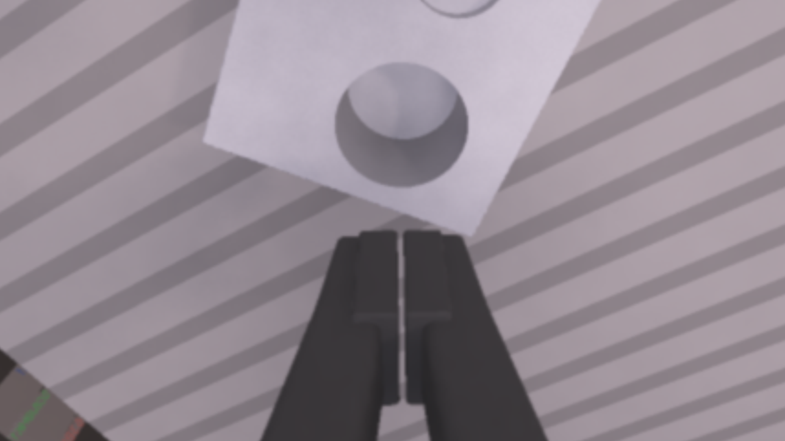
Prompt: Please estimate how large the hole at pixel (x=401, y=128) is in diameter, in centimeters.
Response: 4

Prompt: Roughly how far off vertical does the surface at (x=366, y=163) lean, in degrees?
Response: 0

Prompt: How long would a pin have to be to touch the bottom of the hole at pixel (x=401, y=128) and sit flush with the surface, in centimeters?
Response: 4

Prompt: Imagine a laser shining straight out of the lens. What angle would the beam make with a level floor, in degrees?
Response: 59

